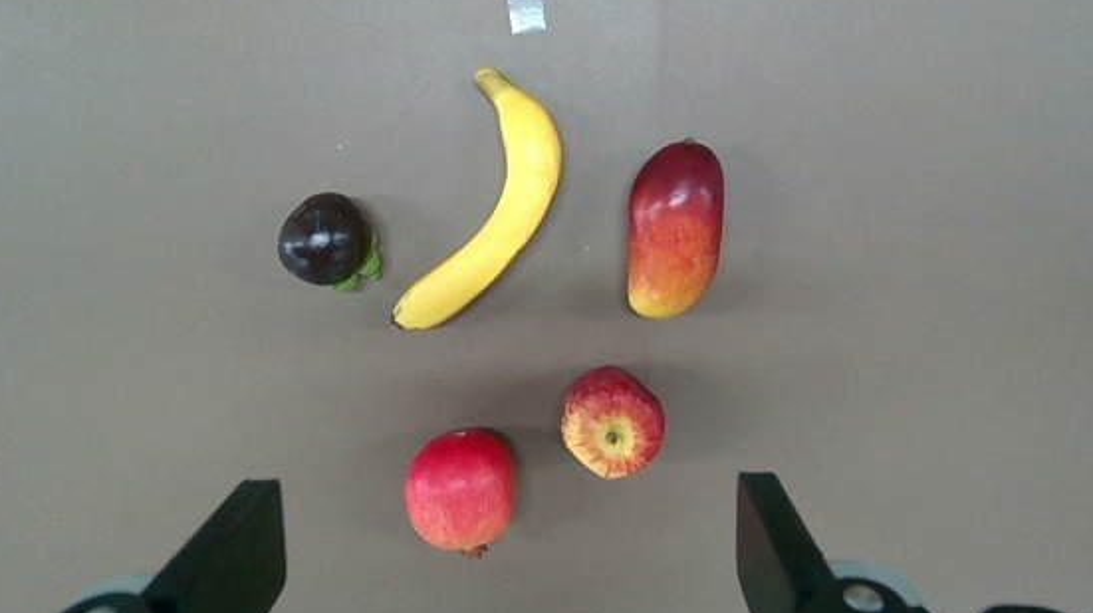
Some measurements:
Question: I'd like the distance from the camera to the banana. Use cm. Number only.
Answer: 52.5

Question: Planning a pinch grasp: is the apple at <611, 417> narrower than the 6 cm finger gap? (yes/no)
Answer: No.

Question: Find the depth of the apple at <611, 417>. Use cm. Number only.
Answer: 50.3

